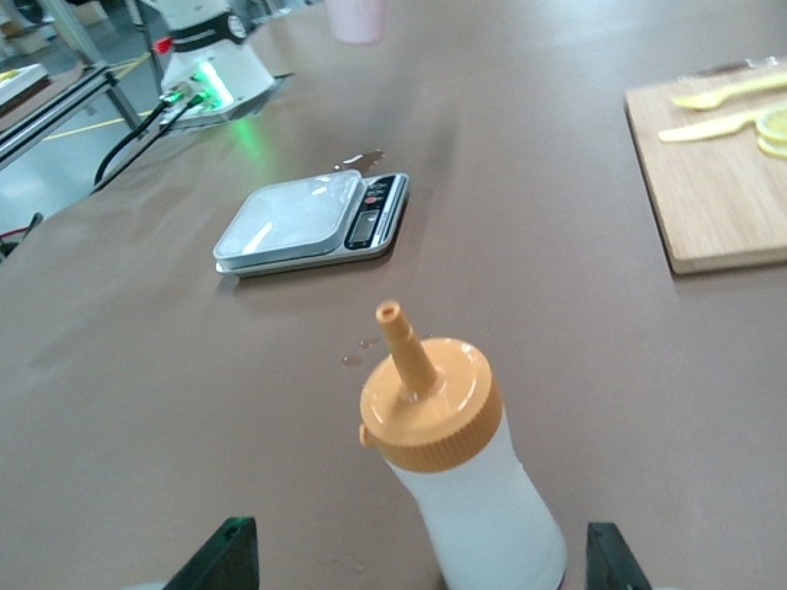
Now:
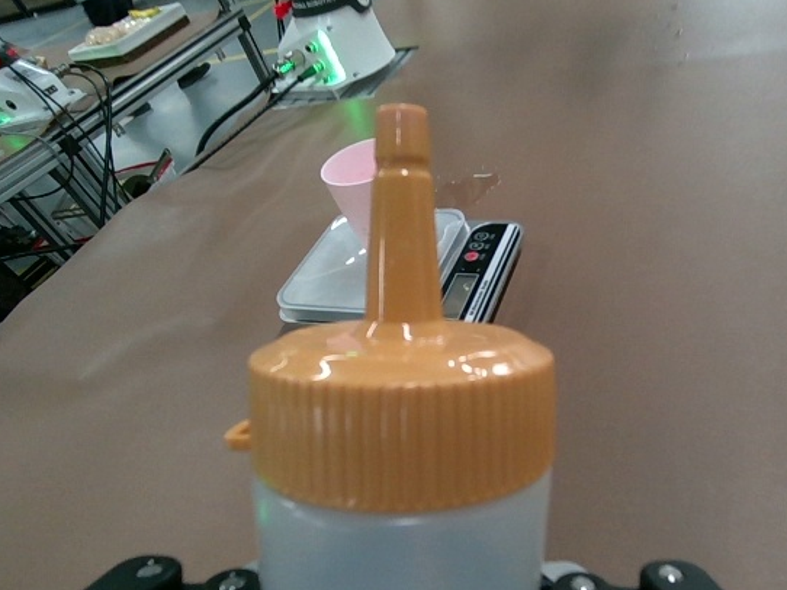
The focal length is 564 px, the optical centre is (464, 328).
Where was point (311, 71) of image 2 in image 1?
[198, 99]
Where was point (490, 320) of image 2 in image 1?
[393, 238]
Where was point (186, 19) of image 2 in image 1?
[47, 79]
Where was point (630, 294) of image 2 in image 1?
[496, 204]
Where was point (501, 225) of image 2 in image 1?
[390, 177]
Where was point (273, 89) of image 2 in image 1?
[162, 120]
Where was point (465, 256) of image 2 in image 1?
[366, 200]
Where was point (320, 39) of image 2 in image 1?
[203, 70]
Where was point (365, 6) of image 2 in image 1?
[241, 38]
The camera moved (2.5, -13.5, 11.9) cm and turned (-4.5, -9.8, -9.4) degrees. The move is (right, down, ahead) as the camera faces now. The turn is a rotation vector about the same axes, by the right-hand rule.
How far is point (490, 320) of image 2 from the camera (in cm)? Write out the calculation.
In image 1: (393, 238)
Lens distortion: small
With the camera's turn undone = (393, 238) rotated by (4.5, 9.8, 9.4) degrees = (509, 190)
Parallax in y = 190 - 320 = -130 px
Pixels from centre = 190 - 328 = -138 px
Depth = (focal length · move down - pixels from centre · move ahead) / parallax = (564 · (-13.5) - (-138) · 11.9) / (-130) = (-7614 - (-1642.2)) / (-130) = -5971.8 / (-130) = 45.9 cm
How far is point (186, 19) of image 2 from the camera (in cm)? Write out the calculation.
In image 1: (47, 79)
Lens distortion: small
With the camera's turn undone = (47, 79) rotated by (4.5, 9.8, 9.4) degrees = (212, -3)
Parallax in x = 212 - 186 = 26 px
Pixels from centre = 212 - 464 = -252 px
Depth = (focal length · move right - pixels from centre · move ahead) / parallax = (564 · 2.5 - (-252) · 11.9) / 26 = (1410 - (-2998.8)) / 26 = 4408.8 / 26 = 169.6 cm
